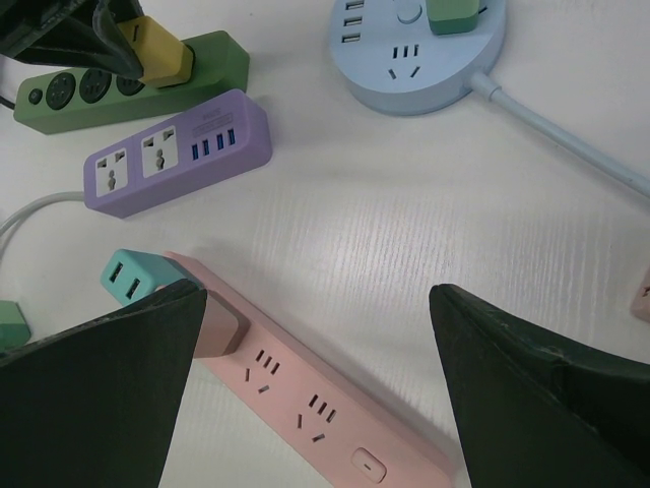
Which sits closer to the frame's left border: the yellow plug or the round socket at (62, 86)?
Answer: the round socket
Reading the scene right to left like a line of text, which comes first, the purple power strip at (215, 141) or the round socket?
Answer: the purple power strip
If the goal is to get the yellow plug farther from the photo's vertical midline, should I tap its right or left side?
Answer: right
Measuring the gap starting at the green power strip at (84, 99) and ending at the gripper, which direction would the ruler point, from the camera's view, right or left?
Answer: right
If you edit the photo so the purple power strip at (215, 141) and the green power strip at (84, 99) trade places, would the green power strip at (84, 99) then be on the right or left of the purple power strip at (215, 141)?
Answer: right
